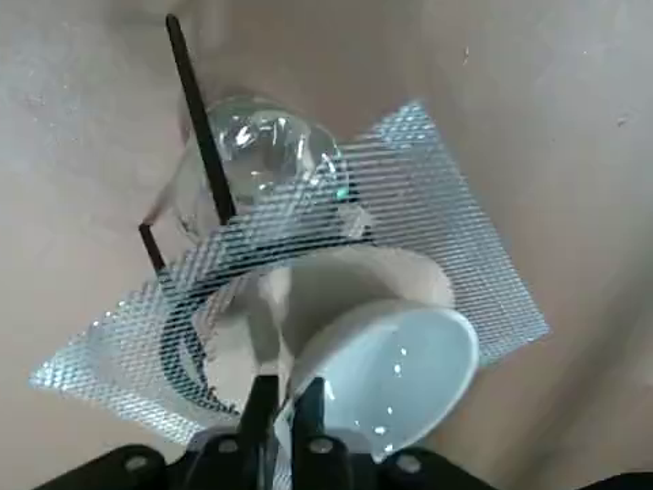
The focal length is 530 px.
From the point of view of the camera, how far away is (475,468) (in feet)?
2.127

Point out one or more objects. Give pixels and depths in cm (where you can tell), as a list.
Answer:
- mesh stand (451, 225)
- white crucible (393, 368): 16.1 cm

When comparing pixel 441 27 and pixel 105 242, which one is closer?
pixel 441 27

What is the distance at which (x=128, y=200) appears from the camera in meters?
0.264

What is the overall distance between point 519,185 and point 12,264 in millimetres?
301

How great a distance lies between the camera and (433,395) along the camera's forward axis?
0.169 meters

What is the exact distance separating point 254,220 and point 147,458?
59 mm

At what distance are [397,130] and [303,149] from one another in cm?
11.7

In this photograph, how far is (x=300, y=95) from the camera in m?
0.255

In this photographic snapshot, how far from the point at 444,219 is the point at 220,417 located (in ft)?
0.309

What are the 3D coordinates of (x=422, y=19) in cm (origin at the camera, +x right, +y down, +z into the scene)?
(4.6, -10.7, 24.8)

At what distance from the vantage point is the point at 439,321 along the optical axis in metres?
0.153

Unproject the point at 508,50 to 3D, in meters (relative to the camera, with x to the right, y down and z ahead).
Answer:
(0.095, -0.102, 0.274)

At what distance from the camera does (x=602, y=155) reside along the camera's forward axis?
349 millimetres

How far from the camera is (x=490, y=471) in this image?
0.671 meters

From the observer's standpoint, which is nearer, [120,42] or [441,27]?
[120,42]

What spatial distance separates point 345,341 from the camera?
146 mm
